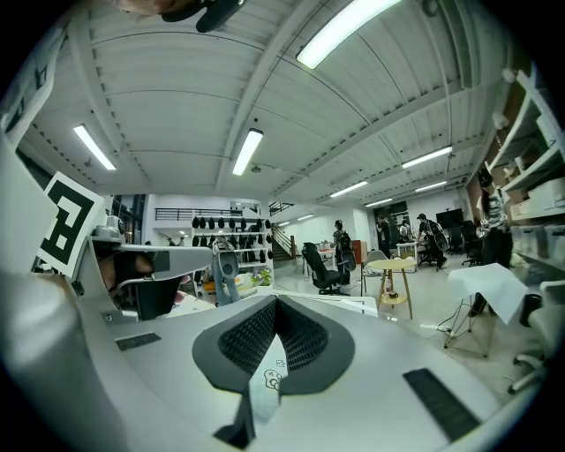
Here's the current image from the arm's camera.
**Question:** How far back from the lens is the round yellow table at pixel (389, 263) (meters)? Roughly is fine.
**Answer:** approx. 1.3 metres

**Question:** I'd like to know the distance between point (283, 154) and the round yellow table at pixel (389, 263). (in meters) Roughly is fine.
**Answer:** approx. 2.6 metres

**Question:** how much deeper in the frame is point (311, 194) than point (192, 162)
(in meters) Roughly is fine.
**Answer:** approx. 2.3 metres

**Question:** Work out how far point (307, 195) is from the camera's viewpoint. (in meters) Roughly is fine.
**Answer:** approx. 4.6 metres

**Question:** Note to self: check how much farther point (325, 214) is from the camera than point (167, 140). (in meters) Roughly is fine.
**Answer:** approx. 3.2 metres

